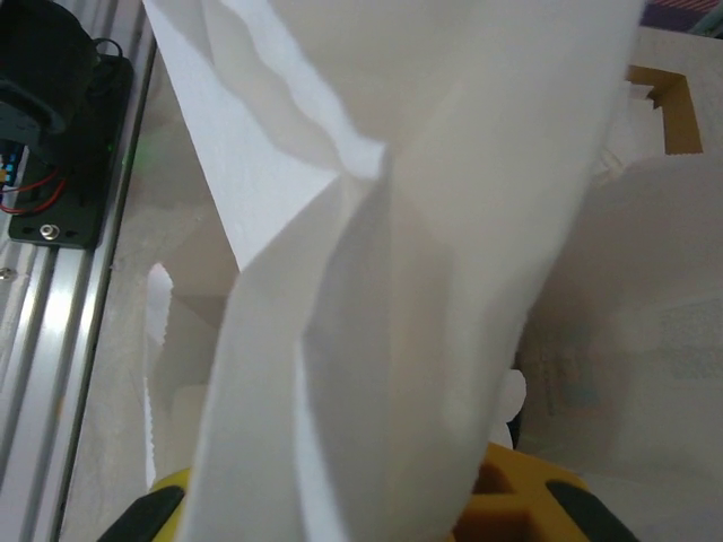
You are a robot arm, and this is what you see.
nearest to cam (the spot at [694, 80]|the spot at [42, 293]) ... spot at [42, 293]
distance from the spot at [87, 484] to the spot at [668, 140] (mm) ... 655
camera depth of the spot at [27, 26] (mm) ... 286
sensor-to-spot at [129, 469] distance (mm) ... 353
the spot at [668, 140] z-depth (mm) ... 487
